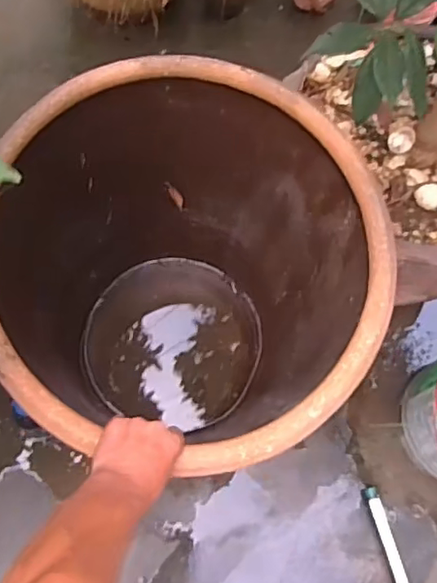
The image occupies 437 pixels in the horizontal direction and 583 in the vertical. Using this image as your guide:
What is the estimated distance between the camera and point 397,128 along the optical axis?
1063 mm

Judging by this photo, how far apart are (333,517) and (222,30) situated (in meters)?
1.287

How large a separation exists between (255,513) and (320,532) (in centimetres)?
12.7

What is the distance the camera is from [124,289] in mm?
1865

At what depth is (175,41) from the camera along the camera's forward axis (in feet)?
5.424

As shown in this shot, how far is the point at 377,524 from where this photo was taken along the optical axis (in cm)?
117.0

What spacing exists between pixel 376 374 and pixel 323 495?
0.280 meters

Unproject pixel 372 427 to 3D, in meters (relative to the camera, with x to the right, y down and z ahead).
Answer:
(0.319, 0.282, 1.259)

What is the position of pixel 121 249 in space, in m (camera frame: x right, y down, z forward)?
(-0.196, -0.084, 1.152)

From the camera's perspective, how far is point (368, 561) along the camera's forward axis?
45.48 inches

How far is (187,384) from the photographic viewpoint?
236.8 centimetres

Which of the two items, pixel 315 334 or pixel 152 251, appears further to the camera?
pixel 152 251

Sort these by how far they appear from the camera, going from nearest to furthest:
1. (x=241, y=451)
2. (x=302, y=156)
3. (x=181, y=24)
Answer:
(x=241, y=451) < (x=302, y=156) < (x=181, y=24)

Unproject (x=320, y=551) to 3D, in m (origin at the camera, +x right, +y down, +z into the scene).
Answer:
(0.192, 0.499, 1.163)

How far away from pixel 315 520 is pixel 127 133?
82.0 cm

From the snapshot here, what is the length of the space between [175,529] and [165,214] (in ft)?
2.020

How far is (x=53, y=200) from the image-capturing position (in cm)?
90.4

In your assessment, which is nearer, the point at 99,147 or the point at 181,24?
the point at 99,147

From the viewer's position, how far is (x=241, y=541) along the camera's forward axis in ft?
3.828

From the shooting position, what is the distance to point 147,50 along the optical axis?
1.642 m

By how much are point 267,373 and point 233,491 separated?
262mm

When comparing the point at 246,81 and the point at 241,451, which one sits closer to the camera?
the point at 241,451

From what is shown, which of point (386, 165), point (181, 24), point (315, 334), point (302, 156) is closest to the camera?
point (302, 156)
